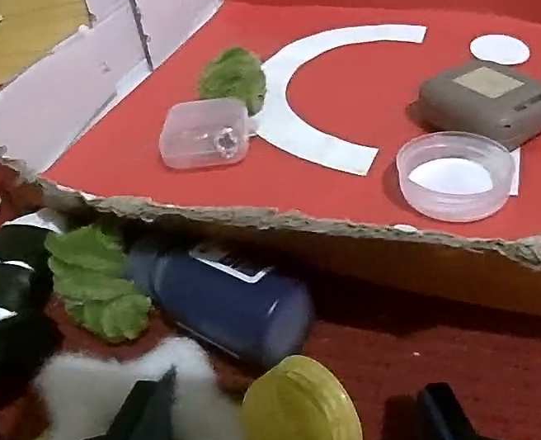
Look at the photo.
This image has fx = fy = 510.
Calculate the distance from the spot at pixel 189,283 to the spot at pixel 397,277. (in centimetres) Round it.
6 cm

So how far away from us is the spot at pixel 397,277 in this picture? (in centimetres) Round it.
13 cm

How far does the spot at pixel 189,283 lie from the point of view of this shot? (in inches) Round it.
5 in

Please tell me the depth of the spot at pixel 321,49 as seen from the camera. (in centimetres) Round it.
26 cm

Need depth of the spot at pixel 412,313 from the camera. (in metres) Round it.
0.14 m

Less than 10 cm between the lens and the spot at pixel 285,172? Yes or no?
no

